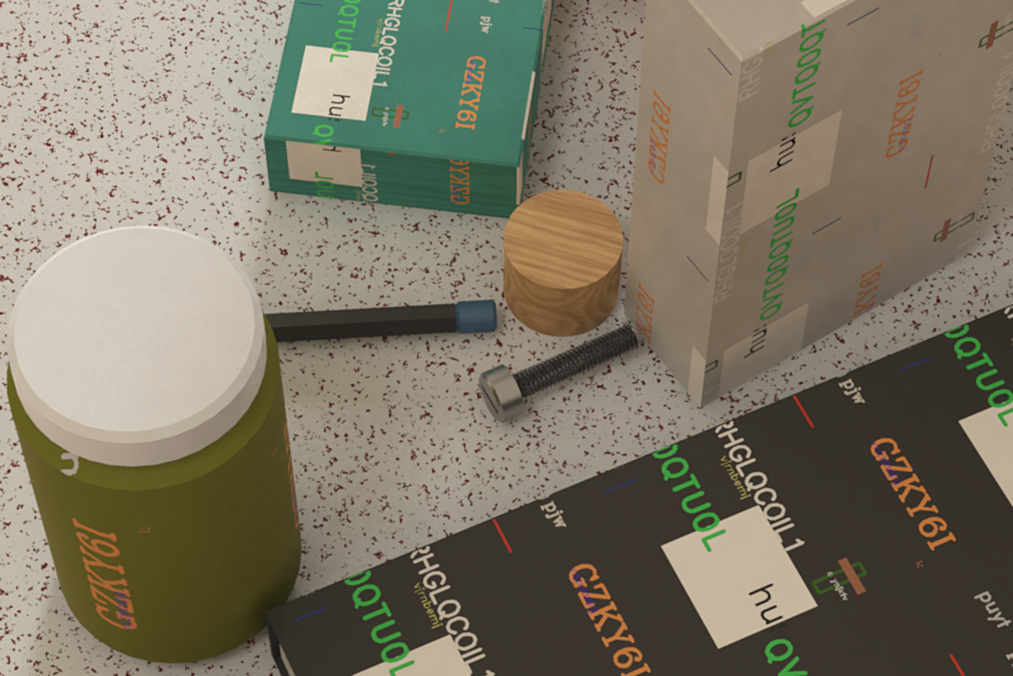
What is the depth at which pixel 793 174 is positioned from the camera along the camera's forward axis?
73.9cm

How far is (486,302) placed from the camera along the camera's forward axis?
82.5 centimetres

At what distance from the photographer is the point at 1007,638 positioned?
749mm

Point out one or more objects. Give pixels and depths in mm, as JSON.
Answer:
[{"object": "jar", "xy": [156, 442], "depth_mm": 674}]

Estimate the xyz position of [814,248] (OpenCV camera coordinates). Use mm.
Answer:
(84, -24, 780)

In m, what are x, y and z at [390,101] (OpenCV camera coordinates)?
(-0.034, -0.069, 0.838)

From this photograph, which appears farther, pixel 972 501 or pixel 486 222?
pixel 486 222

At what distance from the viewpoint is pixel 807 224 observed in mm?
766

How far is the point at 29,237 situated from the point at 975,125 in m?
0.277

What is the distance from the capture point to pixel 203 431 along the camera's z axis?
0.679m

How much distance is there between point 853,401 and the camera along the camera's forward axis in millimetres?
787

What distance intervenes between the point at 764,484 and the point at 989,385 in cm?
7.0

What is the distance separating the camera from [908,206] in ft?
2.610

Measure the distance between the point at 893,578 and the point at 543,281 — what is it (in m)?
0.131

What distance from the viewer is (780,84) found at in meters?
0.699

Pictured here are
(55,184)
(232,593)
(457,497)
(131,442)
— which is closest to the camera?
(131,442)

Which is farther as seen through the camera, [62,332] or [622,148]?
[622,148]

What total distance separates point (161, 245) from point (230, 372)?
0.040 m
